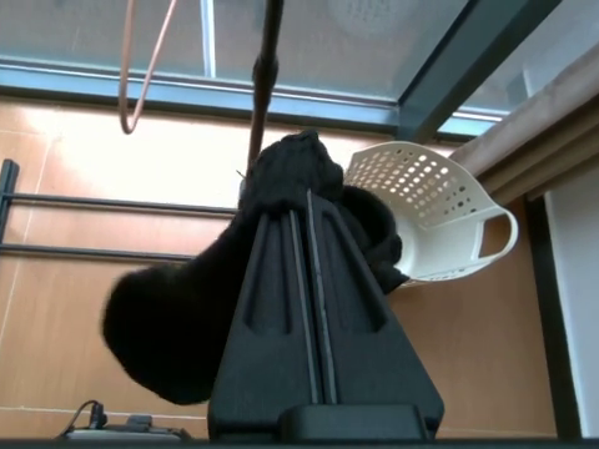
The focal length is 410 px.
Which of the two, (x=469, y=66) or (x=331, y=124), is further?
(x=331, y=124)

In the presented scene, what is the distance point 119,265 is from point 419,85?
1055 millimetres

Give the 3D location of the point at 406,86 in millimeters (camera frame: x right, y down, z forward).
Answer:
(343, -447, 1331)

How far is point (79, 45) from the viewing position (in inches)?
46.23

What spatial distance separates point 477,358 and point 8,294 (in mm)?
1332

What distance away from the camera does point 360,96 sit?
138.9 centimetres

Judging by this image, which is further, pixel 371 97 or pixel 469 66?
pixel 371 97

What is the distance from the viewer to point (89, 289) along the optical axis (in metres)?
1.114

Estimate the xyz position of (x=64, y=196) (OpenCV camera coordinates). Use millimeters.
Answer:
(-720, -86, 1172)

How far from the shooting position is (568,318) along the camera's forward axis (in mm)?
1159

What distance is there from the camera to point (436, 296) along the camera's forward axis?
120.7 centimetres

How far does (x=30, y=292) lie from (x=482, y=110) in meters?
1.561

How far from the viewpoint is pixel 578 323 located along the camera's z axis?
111.2 centimetres

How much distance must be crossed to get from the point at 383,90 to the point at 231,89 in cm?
50.7

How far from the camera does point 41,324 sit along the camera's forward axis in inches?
41.78

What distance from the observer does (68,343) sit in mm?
1061

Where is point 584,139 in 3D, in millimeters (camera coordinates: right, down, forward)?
(669, -201, 991)

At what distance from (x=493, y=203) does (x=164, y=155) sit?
0.965m

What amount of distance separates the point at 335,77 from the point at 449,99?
368 mm

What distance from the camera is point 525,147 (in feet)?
3.541
